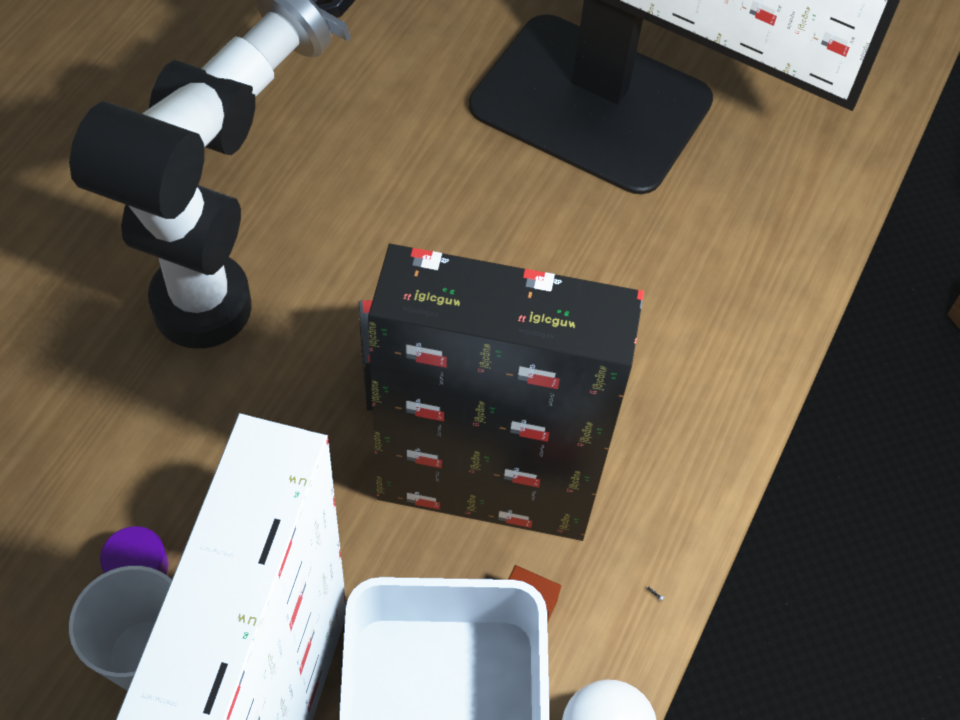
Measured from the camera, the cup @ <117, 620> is 1075 millimeters away.
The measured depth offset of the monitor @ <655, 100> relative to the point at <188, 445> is 219 millimeters.
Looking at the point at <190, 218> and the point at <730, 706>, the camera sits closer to the point at <190, 218>.
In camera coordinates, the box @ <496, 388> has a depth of 960 millimeters.
